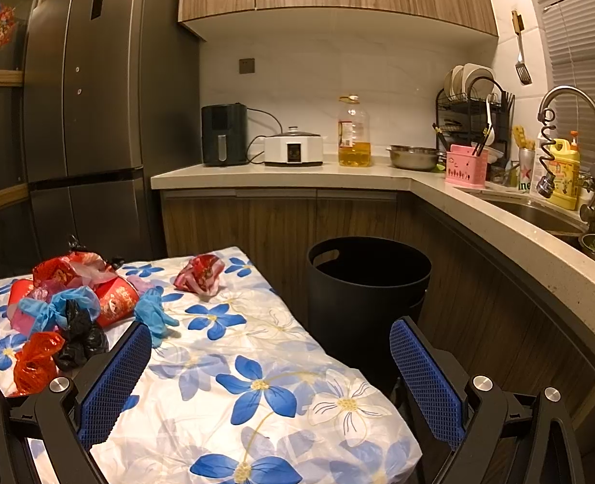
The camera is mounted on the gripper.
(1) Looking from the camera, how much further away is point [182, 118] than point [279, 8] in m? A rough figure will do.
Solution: Approx. 0.29 m
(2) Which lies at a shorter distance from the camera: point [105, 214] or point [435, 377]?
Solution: Point [435, 377]
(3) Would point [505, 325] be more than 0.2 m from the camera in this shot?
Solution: Yep
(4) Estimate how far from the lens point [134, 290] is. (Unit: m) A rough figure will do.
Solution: Approx. 0.42 m
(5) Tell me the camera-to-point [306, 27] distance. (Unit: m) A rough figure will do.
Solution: Approx. 1.22 m
